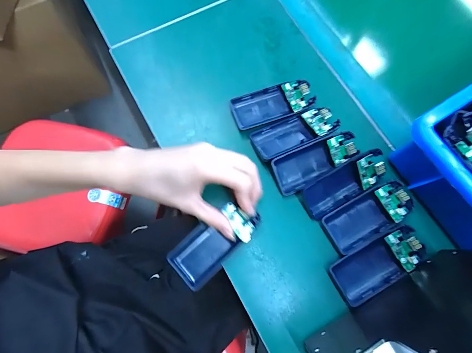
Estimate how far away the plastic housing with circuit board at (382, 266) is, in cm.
27.8
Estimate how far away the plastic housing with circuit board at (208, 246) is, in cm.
28.1
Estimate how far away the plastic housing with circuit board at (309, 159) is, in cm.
30.3
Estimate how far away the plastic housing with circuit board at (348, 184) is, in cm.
29.9
